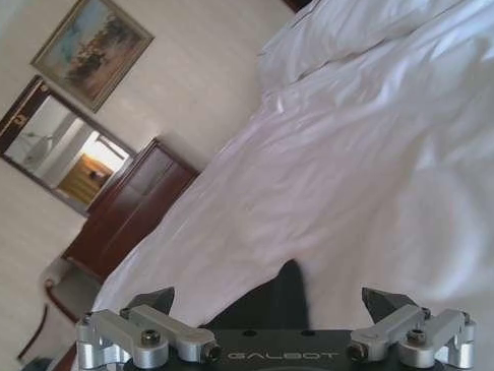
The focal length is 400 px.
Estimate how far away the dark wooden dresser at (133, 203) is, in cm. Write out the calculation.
Real size: about 112.3 cm
Opposite edges: (78, 267), (176, 155)
Size in pixels = sqrt((176 - 78)^2 + (267 - 155)^2) = 149 px
Depth = focal length * real size / size in pixels = 400 * 112.3 / 149 = 301.5 cm
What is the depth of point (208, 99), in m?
3.37
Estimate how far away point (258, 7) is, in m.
3.29
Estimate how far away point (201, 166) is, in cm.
344.6
